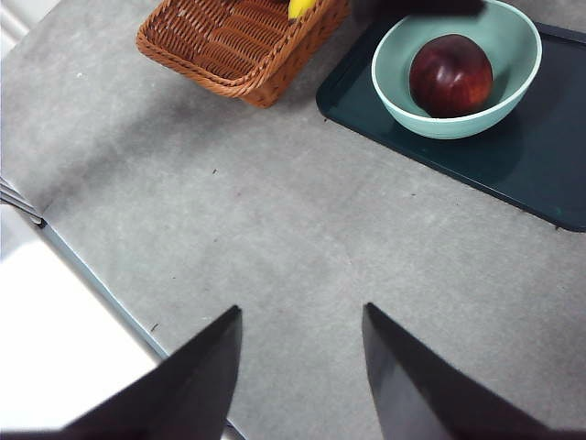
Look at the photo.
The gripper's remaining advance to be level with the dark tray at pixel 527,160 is 0.205 metres.
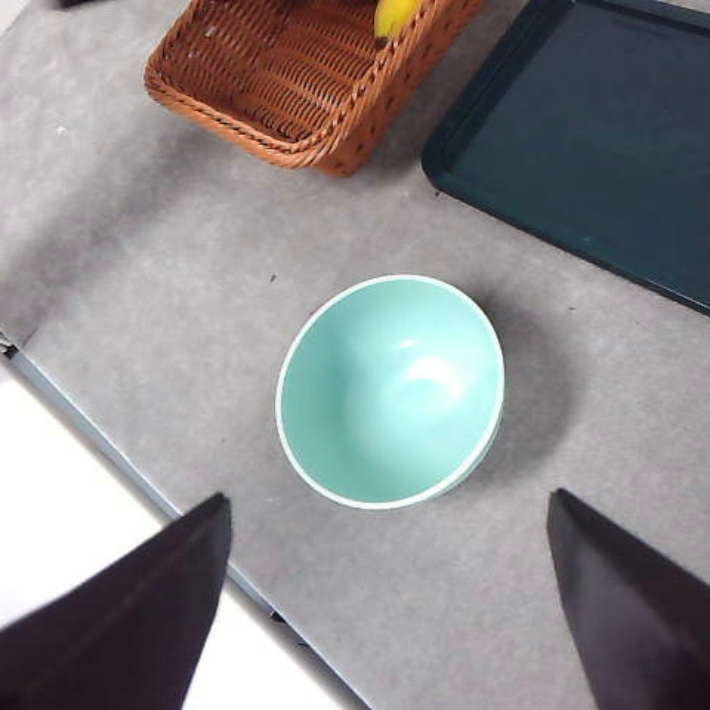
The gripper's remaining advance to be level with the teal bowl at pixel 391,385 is 0.243 metres.
